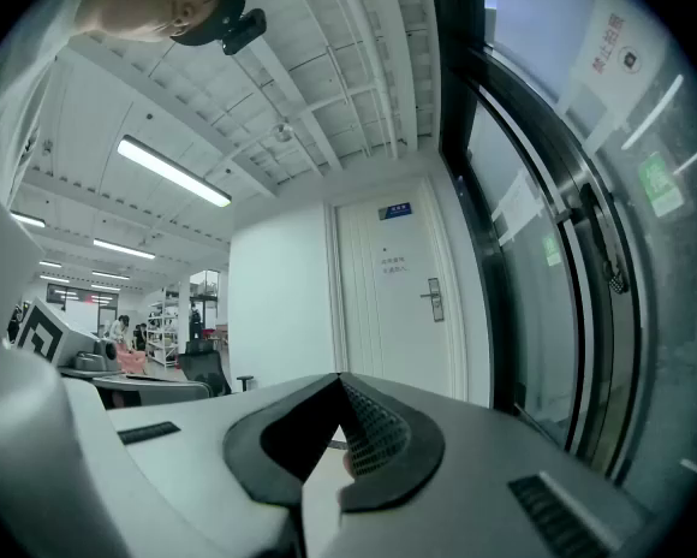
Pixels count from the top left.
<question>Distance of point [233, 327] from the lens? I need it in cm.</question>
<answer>193.1cm</answer>
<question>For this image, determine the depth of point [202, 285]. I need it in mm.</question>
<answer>3767mm</answer>
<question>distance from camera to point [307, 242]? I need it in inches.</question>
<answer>69.2in</answer>
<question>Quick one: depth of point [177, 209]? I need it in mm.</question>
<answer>2068mm</answer>
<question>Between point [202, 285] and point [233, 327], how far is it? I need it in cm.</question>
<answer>292.9cm</answer>
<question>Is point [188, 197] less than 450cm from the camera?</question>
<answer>Yes</answer>
